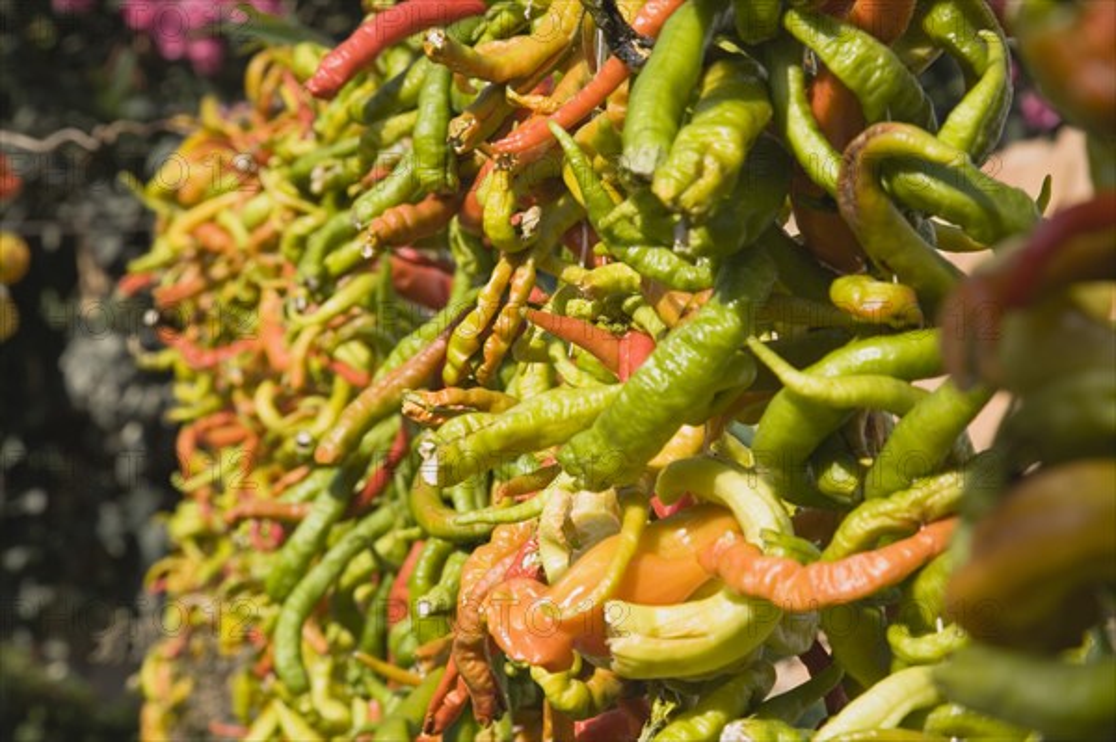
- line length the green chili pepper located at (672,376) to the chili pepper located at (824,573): 0.100 m
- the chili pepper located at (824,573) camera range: 0.830 m
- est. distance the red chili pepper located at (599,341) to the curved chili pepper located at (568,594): 0.129 m
